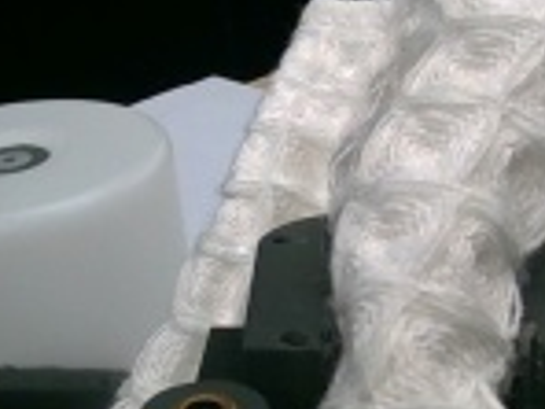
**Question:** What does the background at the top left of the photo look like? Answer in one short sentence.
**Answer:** It is very dark, almost black, with no clear detail.

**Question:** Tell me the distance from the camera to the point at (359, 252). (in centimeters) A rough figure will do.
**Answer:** roughly 8 centimeters

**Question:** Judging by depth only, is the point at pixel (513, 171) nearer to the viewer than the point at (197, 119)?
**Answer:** yes

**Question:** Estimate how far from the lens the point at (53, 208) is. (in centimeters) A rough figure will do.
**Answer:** roughly 19 centimeters

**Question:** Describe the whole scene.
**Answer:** Two long, bumpy white shapes that look wrapped in stringy fibre or netting stretch through the right side of the photo, with dark mechanical-looking parts between them. On the left is a smooth, rounded white object with a dark ring on its top. A pale flat sheet sits behind it against a nearly black background.

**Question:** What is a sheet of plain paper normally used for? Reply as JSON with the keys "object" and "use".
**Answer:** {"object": "sheet of plain paper", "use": "writing, drawing or printing on"}

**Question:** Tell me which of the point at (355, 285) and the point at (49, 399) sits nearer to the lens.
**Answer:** the point at (355, 285)

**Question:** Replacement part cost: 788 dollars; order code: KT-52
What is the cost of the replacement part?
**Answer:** 788 dollars

